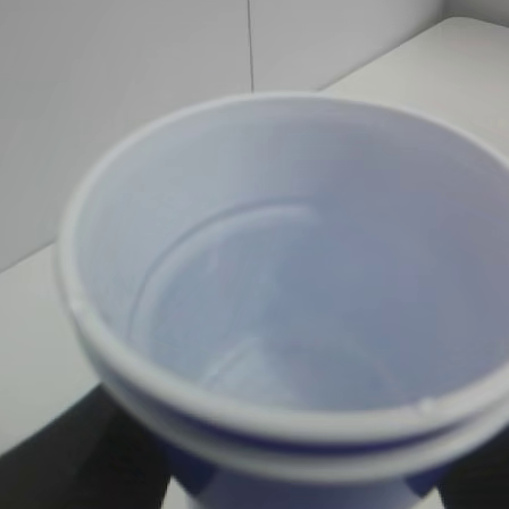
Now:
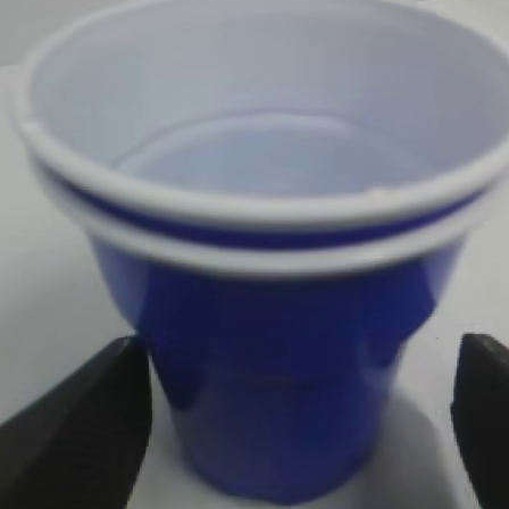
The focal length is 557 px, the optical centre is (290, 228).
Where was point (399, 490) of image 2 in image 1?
out of view
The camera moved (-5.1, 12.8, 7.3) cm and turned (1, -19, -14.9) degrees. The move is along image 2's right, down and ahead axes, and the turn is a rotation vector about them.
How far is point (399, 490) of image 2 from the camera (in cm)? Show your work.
Same point in image 1: out of view, so can't triangulate
Depth by eye ≈ 12.1 cm
